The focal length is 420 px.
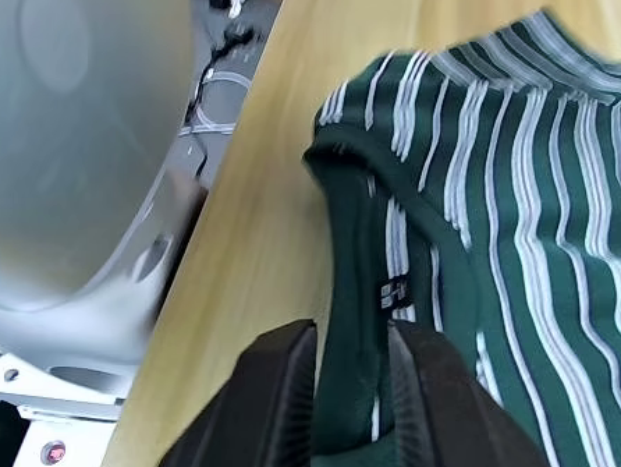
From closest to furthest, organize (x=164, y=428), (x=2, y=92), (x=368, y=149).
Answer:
(x=2, y=92) → (x=164, y=428) → (x=368, y=149)

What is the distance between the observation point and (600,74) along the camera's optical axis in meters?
0.265

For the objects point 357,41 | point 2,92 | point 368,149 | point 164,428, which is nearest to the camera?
point 2,92

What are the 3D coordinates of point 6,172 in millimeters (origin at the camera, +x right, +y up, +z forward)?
(-70, 13, 108)

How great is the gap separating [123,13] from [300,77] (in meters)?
0.166

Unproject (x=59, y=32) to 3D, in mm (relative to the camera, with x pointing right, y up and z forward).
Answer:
(-60, 48, 116)

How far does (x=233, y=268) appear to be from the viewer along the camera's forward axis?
0.693 feet

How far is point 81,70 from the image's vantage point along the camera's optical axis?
0.124 m

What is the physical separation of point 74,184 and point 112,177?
0.047 ft

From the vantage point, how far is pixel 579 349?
165 mm

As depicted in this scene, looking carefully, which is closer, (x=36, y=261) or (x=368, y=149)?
(x=36, y=261)

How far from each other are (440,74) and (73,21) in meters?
0.200

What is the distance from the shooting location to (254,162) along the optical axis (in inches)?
9.82

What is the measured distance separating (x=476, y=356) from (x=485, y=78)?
0.596 ft

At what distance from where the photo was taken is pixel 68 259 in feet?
0.433

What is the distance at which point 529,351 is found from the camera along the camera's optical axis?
0.543 ft

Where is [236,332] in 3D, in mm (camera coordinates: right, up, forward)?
(-34, -45, 191)

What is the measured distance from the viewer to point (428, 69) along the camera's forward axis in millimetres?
265

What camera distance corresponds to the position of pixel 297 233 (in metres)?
0.219

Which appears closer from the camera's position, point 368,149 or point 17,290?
point 17,290

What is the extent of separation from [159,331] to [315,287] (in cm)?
7.3

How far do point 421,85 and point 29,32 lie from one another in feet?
0.645
